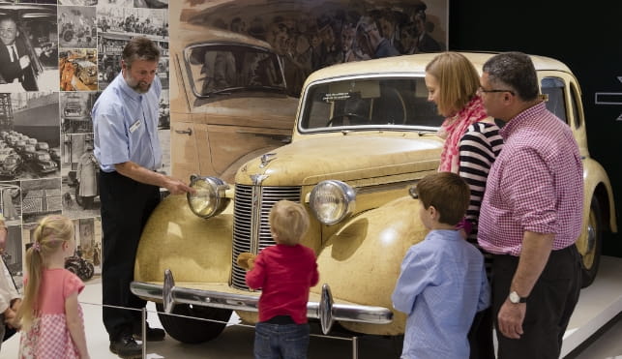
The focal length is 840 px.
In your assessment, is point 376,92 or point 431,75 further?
point 376,92

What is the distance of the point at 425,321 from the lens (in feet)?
10.7

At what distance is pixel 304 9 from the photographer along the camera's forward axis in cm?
846

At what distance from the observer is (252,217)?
4.27 meters

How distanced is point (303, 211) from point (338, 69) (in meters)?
2.41

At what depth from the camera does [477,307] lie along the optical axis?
129 inches

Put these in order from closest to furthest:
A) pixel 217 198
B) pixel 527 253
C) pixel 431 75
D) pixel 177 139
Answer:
1. pixel 527 253
2. pixel 431 75
3. pixel 217 198
4. pixel 177 139

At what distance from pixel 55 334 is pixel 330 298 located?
3.87 ft

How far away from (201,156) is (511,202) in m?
4.89

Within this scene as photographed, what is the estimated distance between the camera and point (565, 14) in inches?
342

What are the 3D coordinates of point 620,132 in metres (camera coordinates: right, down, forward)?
(3.06, -0.47, 8.29)

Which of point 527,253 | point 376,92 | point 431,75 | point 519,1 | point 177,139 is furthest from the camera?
point 519,1

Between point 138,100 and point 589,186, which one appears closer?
point 138,100

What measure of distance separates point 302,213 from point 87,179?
11.6ft

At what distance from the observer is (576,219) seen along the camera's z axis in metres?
3.09

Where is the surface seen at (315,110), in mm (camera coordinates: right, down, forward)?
(34, -477, 5824)

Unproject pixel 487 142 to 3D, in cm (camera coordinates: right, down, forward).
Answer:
(68, -14, 326)

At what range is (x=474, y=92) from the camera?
11.6ft

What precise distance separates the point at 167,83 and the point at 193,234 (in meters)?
2.91

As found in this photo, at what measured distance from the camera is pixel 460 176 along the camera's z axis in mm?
3273

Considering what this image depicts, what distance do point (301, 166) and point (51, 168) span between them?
113 inches

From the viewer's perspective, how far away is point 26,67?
20.3 feet
